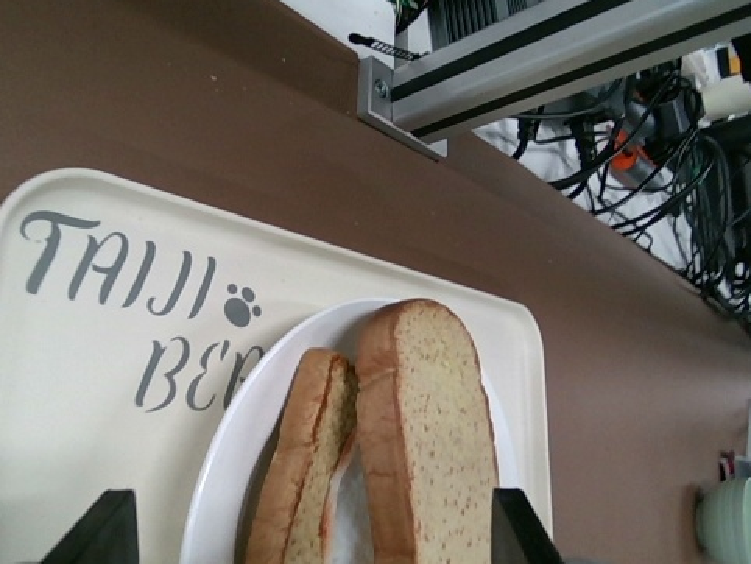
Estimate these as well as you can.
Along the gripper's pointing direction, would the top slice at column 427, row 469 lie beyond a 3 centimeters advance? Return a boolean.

true

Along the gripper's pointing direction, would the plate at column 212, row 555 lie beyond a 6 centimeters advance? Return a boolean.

false

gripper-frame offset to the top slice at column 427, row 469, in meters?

0.040 right, 0.023 down, 0.075 forward

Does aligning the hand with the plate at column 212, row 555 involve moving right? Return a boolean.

false

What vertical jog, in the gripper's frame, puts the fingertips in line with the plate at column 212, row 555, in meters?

0.044 down

